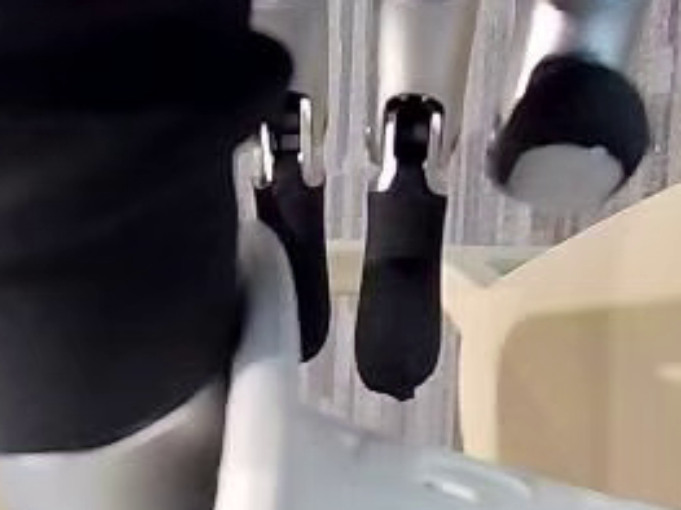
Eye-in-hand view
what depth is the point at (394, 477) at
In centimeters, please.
6.3
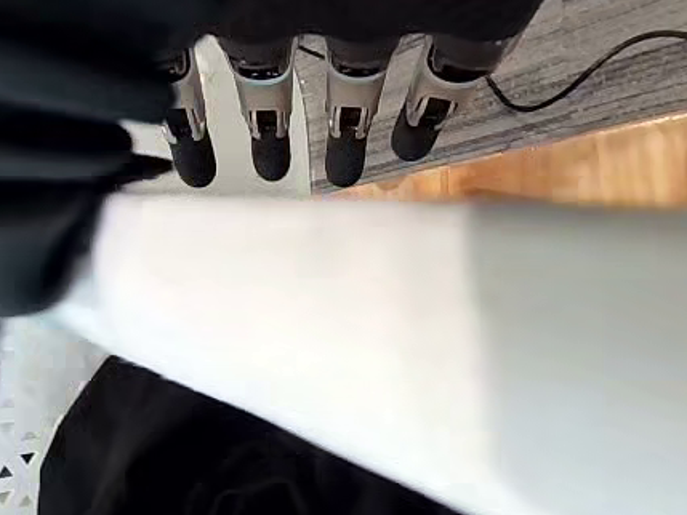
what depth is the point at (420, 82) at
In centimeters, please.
12.9
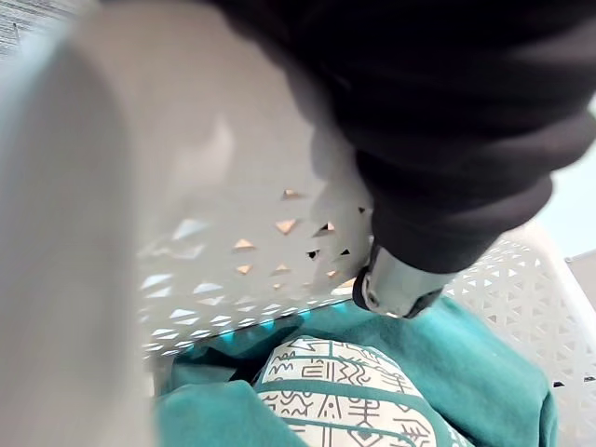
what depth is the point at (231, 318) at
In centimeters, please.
12.5
